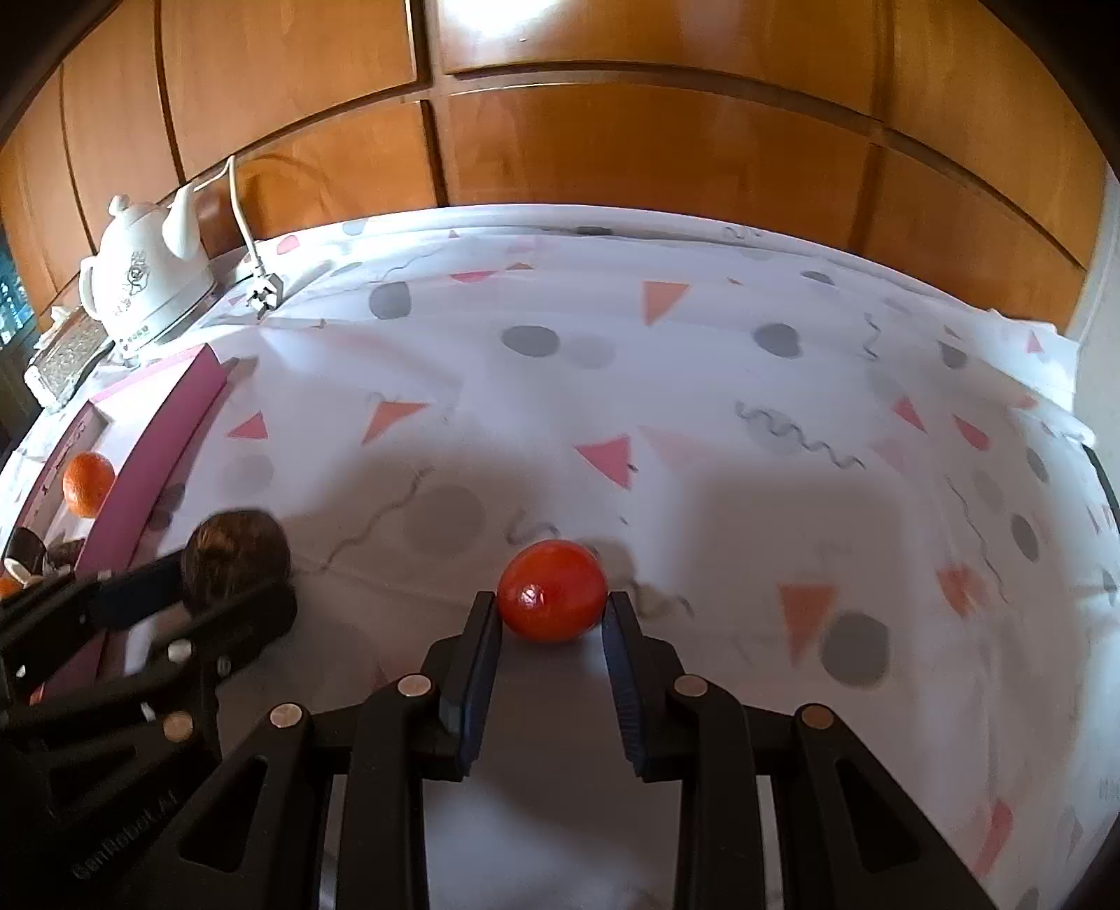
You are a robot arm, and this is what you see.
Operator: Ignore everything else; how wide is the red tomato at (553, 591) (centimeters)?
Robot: 3.0
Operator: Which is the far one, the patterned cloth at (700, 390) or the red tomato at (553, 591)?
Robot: patterned cloth
